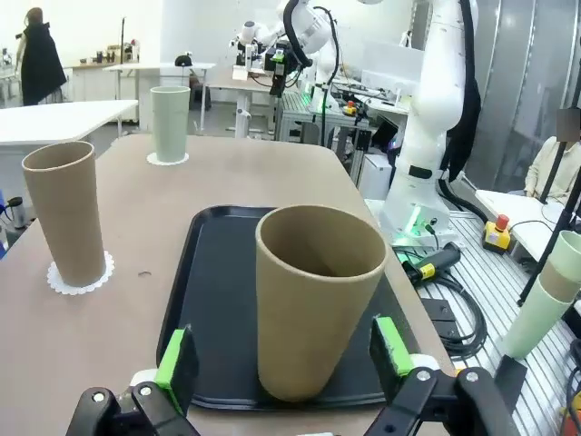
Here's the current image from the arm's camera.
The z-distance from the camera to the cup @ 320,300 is 19cm.
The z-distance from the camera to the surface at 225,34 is 360cm.
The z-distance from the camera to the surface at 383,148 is 262cm.
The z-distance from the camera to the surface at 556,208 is 105cm.
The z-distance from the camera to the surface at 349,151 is 278cm.
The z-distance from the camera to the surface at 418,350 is 31cm.
